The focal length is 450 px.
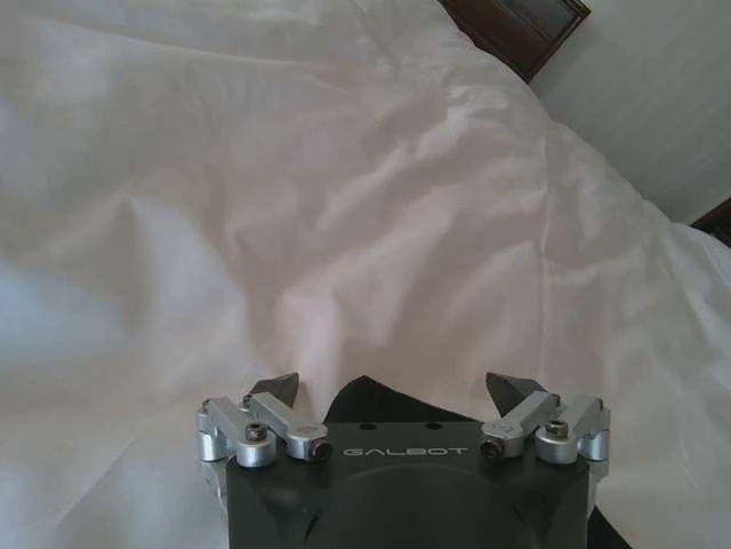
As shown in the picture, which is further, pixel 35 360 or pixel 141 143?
pixel 141 143

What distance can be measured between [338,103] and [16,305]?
0.346m

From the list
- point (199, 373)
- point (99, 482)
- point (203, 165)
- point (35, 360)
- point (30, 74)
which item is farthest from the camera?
point (203, 165)

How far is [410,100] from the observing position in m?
0.587

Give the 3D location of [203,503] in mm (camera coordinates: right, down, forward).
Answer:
(-58, 80, 160)

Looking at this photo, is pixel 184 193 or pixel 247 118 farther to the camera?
pixel 247 118

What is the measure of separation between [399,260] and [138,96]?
7.77 inches

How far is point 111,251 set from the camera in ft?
0.697

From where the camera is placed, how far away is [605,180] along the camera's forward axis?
3.224 ft

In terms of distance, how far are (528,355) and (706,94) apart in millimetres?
3114

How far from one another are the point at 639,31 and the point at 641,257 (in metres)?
2.482

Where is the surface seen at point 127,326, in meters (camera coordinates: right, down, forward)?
(-0.108, 0.021, 0.202)

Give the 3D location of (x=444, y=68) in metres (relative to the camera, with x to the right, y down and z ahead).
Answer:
(0.145, -0.393, 0.835)

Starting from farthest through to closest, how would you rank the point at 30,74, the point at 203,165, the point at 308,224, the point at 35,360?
the point at 308,224 > the point at 203,165 > the point at 30,74 > the point at 35,360

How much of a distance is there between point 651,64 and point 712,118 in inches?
19.38

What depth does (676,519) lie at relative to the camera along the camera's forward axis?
33.4 cm

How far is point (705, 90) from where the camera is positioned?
2.586m

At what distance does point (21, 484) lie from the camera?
14.1 cm

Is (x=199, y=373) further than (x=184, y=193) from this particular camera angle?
No

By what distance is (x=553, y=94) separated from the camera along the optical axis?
2.814 metres

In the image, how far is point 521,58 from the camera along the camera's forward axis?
2.375m

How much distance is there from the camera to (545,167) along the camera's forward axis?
72.6 cm

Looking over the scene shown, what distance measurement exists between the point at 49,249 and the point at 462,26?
2627mm
